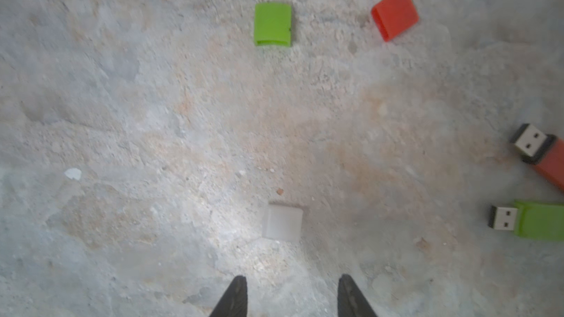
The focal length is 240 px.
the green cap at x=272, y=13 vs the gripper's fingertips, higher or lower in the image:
higher
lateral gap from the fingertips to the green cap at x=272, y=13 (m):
0.011 left
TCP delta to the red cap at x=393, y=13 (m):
0.048 right / 0.093 up / 0.069 forward
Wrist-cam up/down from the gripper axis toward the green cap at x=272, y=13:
up
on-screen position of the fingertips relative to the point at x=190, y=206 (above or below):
below
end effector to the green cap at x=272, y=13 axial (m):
0.069
